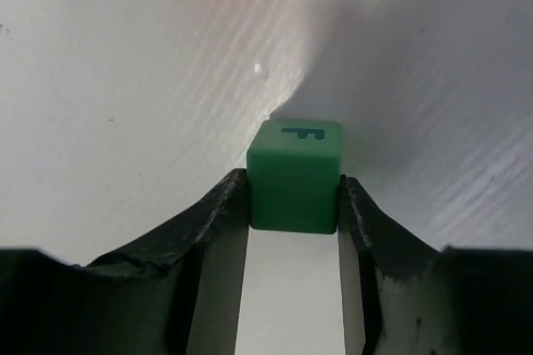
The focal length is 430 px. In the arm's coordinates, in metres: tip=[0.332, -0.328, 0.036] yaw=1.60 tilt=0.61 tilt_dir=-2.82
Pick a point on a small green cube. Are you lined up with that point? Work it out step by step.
Small green cube: pixel (295, 175)
Spot straight below the gripper: (294, 184)
Error right in the image ≈ 0.003 m
Error up in the image ≈ 0.009 m
Image right, in the arm's axes = (cos(yaw), sin(yaw)) = (cos(1.60), sin(1.60)) = (-0.029, 1.000)
Image up, in the arm's axes = (-sin(yaw), cos(yaw)) = (-1.000, -0.029)
Move = error right × image right + error up × image up = 0.003 × (-0.029, 1.000) + 0.009 × (-1.000, -0.029) = (-0.009, 0.003) m
Target = tip + move = (0.332, -0.328) + (-0.009, 0.003) = (0.323, -0.325) m
Length of the move = √((-0.009)² + 0.003²) = 0.009 m
Lined up (within 0.02 m)? 0.009 < 0.02, so yes
